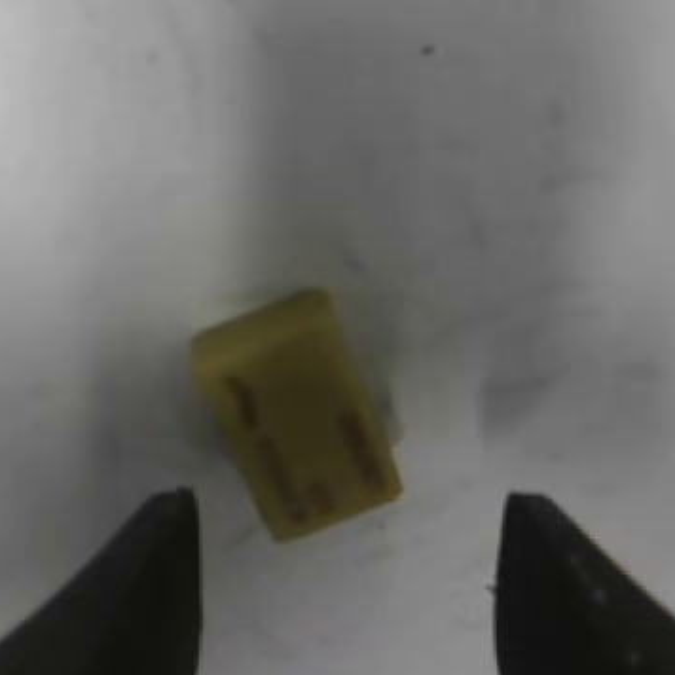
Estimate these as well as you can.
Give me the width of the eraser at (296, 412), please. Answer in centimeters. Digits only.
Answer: 2.3
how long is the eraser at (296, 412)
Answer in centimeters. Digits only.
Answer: 3.6
